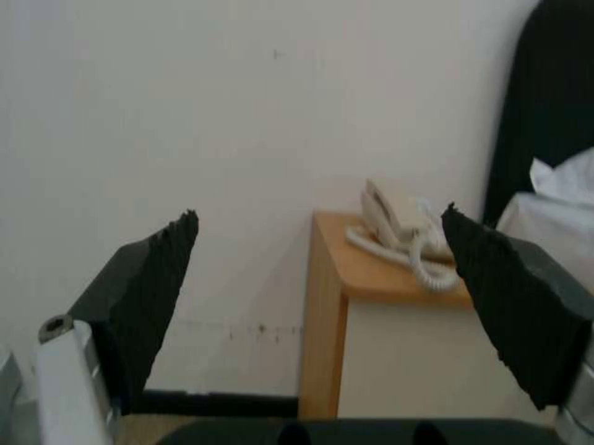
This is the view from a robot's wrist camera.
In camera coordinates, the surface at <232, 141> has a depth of 67.7 cm.
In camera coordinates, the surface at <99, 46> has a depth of 62.3 cm.
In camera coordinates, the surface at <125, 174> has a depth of 67.4 cm.
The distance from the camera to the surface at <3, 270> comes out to 69.0 cm.
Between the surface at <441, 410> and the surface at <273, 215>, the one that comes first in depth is the surface at <441, 410>.
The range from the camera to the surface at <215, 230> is 71.3 cm.
